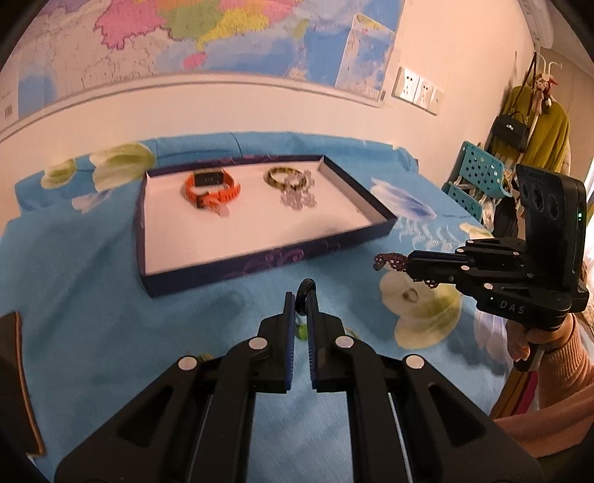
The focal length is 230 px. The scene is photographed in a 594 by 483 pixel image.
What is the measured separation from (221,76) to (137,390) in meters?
0.414

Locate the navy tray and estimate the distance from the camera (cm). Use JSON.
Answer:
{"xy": [260, 260], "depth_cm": 19.9}

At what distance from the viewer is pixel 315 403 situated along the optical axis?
0.131 meters

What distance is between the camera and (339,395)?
138mm

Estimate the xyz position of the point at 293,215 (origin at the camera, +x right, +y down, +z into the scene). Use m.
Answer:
(-0.006, -0.030, 0.286)

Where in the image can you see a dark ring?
(306, 288)

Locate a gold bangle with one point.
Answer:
[284, 176]

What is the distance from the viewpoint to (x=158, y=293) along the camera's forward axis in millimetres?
162

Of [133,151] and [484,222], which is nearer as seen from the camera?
[133,151]

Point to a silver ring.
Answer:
[410,295]

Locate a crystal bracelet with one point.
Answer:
[299, 197]

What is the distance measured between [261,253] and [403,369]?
14.9cm

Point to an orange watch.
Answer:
[212, 189]

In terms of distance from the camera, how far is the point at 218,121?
13.41 inches

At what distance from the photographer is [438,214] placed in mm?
394

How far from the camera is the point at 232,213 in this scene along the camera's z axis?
0.868ft

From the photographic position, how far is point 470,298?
0.239 metres

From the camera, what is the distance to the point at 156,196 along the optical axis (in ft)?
0.836

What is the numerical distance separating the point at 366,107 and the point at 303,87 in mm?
177

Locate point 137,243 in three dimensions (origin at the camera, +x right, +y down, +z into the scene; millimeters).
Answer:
(-141, 3, 165)

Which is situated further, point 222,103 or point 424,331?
point 222,103

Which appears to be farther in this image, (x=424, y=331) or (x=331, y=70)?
(x=331, y=70)

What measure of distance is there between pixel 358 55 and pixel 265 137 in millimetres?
274
